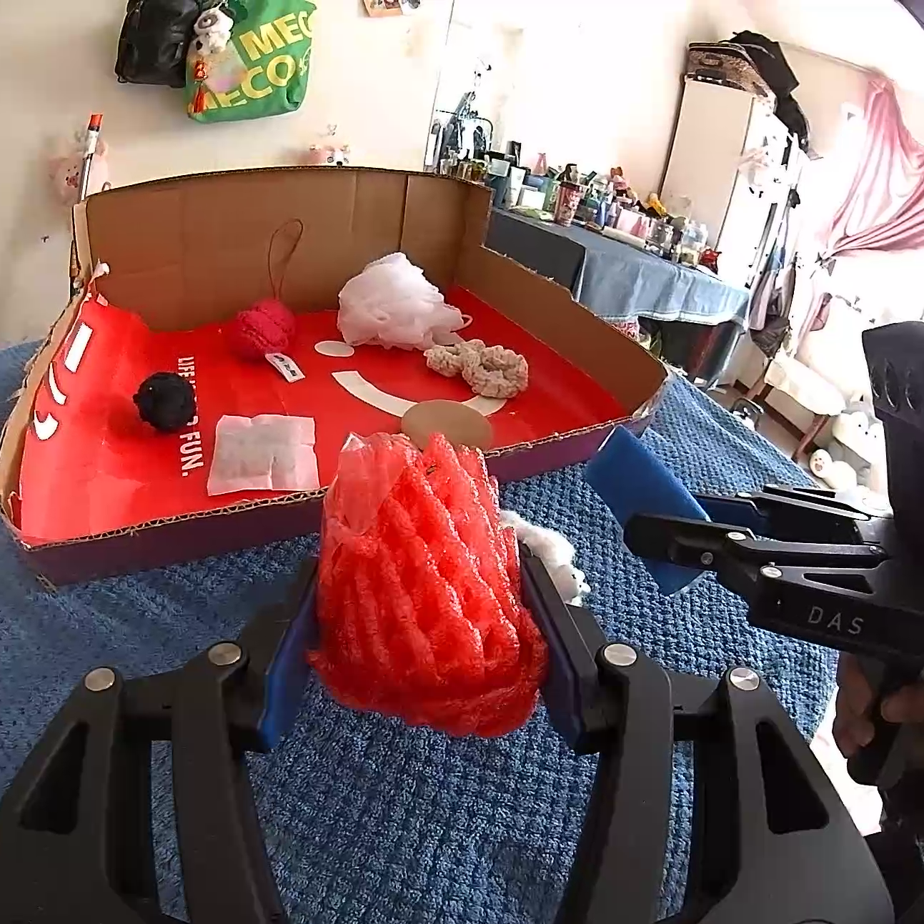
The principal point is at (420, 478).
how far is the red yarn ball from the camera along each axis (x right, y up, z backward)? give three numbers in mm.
(-112, 90, -293)

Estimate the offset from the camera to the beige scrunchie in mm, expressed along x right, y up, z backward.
(55, 60, -309)

